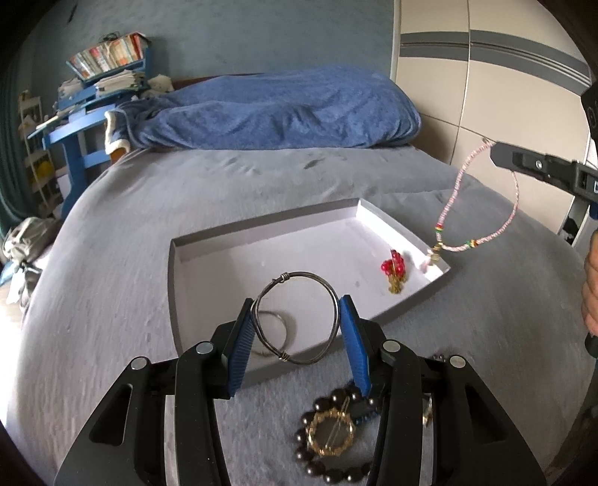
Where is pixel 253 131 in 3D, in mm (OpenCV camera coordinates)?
(-176, -446, 795)

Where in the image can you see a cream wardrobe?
[486,75]

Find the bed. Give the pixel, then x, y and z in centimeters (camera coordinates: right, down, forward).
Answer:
(123, 224), at (-32.4, -4.1, 33.5)

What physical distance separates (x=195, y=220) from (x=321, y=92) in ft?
2.903

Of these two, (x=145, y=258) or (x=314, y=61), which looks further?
(x=314, y=61)

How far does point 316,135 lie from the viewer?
2.772 ft

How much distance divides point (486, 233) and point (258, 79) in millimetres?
1121

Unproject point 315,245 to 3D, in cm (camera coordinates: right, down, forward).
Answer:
(2.2, -0.2, 31.2)

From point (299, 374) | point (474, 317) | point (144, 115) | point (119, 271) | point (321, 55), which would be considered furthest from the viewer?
point (321, 55)

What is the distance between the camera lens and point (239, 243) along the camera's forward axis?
0.302m

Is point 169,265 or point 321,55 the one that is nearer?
point 169,265

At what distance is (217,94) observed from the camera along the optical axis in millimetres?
868

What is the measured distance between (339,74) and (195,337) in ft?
4.102

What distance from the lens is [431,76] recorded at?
113.0 centimetres

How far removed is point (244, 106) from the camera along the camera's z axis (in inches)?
30.96

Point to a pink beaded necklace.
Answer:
[482,202]

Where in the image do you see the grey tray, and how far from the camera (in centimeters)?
(209,239), 28.0 centimeters

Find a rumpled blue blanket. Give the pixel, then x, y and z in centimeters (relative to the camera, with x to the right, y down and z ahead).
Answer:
(277, 108), at (-8.7, -55.1, 80.1)

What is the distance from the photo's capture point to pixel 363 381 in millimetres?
69

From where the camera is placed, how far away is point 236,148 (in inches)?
31.41

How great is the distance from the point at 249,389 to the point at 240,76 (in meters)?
1.240

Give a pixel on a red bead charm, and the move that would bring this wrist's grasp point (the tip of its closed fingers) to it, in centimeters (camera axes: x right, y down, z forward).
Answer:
(396, 273), offset (12.0, -0.2, 13.4)

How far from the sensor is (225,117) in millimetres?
772
